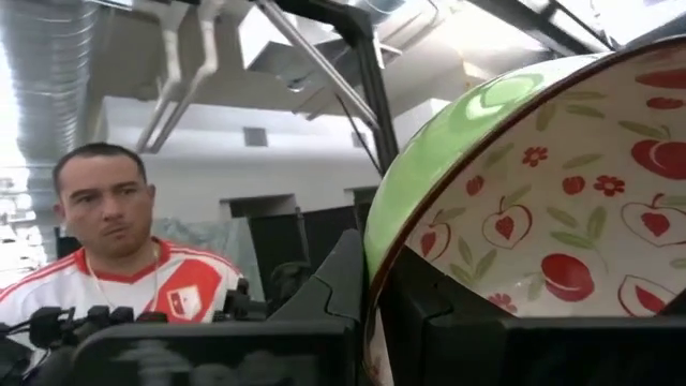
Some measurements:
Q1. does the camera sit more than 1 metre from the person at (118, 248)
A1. no

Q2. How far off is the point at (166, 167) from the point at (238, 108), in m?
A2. approximately 0.885 metres

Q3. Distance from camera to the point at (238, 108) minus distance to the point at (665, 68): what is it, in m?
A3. approximately 3.385 metres

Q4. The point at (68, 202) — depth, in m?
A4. approximately 0.676 metres

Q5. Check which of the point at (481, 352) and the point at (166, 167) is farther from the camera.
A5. the point at (166, 167)

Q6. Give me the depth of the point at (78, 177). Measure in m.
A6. approximately 0.669 metres

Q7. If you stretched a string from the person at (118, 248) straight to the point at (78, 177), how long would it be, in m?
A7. approximately 0.156 metres

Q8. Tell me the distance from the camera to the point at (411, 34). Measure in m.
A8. approximately 2.947 metres

